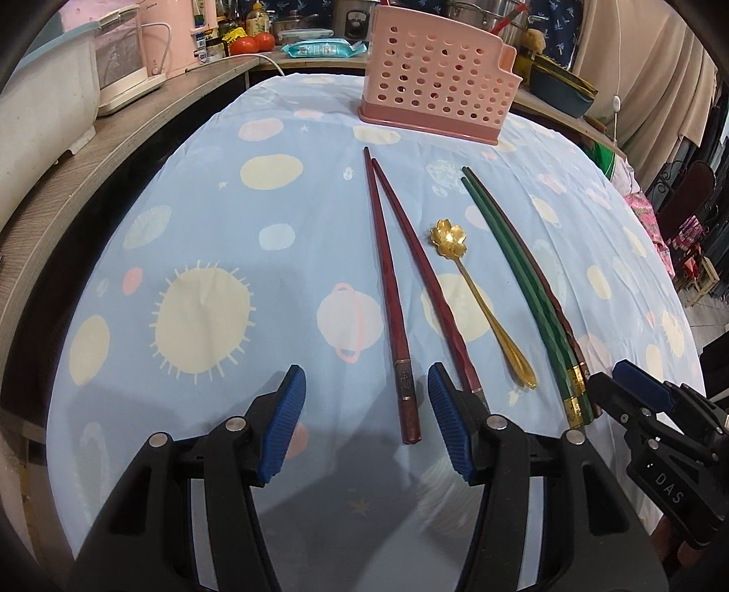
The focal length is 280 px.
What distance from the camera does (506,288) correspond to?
16.7 centimetres

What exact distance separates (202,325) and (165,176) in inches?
7.04

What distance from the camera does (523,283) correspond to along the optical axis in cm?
16.9

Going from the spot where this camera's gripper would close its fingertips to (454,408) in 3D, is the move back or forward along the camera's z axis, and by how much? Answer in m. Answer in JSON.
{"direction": "back", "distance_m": 0.045}

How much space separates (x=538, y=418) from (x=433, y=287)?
0.098 m

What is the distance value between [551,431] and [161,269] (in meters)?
0.253

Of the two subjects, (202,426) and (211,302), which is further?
(211,302)

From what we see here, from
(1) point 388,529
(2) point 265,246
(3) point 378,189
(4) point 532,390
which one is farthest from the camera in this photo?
(3) point 378,189

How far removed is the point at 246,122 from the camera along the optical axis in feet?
0.830

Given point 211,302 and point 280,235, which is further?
point 280,235

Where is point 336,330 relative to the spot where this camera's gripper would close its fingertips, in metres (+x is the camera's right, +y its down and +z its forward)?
(-0.014, -0.017, 0.008)

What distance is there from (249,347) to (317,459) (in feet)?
0.204

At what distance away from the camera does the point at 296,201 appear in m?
0.187

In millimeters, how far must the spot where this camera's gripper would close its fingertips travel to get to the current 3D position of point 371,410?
21

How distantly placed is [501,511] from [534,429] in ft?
0.329

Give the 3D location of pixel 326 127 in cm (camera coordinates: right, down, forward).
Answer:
(-4.0, -17.4, 25.2)

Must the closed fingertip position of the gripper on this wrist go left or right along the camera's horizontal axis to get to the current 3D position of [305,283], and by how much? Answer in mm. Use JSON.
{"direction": "left", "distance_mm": 33}

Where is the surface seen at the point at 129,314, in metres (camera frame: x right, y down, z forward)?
(-0.143, 0.012, 0.125)

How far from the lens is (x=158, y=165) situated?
0.230m

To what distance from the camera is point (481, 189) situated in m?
0.219

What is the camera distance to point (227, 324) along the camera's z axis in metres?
0.132

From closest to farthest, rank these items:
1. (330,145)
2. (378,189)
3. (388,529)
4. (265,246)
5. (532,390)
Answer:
(388,529)
(532,390)
(265,246)
(378,189)
(330,145)

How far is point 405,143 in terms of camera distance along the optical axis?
25.0cm

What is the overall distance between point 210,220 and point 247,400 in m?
0.128

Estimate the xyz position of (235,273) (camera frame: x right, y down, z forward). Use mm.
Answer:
(-75, -12, 149)

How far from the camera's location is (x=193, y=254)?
6.02 inches

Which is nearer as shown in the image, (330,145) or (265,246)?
(265,246)
